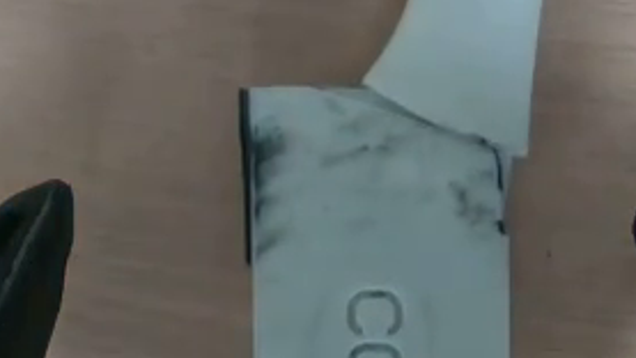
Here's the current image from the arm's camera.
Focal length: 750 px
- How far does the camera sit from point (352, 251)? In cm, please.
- It's 12.9 cm away.
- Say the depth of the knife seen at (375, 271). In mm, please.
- Looks like 129 mm.
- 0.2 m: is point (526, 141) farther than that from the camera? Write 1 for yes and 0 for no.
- 0
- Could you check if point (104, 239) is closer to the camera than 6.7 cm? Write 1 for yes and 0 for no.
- 0
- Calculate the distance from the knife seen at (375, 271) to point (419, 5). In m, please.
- Best guess: 0.048 m.
